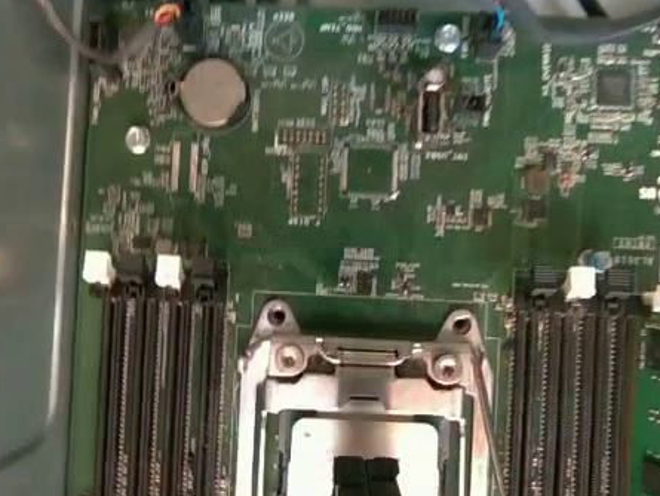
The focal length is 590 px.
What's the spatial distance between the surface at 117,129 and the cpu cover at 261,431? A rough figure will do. 0.10 metres
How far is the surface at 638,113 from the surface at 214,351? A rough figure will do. 0.15 metres
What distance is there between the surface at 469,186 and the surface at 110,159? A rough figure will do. 0.11 metres
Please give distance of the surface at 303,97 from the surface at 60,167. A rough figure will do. 0.08 metres
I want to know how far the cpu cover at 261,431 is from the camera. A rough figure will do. 0.17 metres
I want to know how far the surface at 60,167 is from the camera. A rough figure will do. 0.17 metres
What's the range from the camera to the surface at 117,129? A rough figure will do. 0.18 metres
